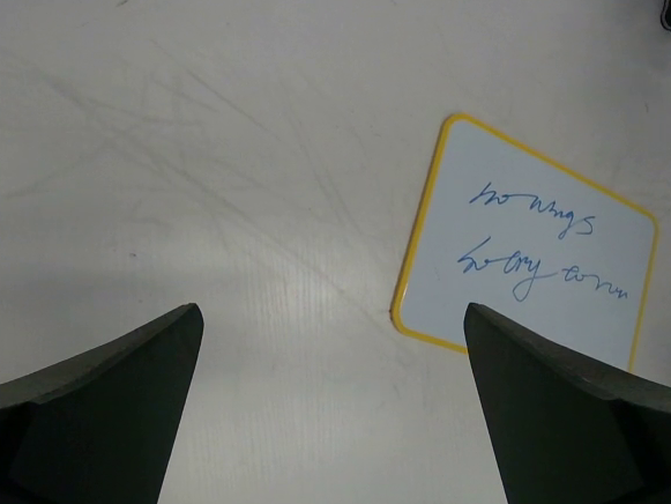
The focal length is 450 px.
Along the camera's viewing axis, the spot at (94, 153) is 31.5 cm out.
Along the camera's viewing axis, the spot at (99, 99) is 31.8 cm out.
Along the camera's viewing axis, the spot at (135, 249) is 32.1 cm out.
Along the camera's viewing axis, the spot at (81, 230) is 30.9 cm out.
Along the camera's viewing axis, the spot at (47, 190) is 30.3 cm out.
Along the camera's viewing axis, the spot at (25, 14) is 30.6 cm out.
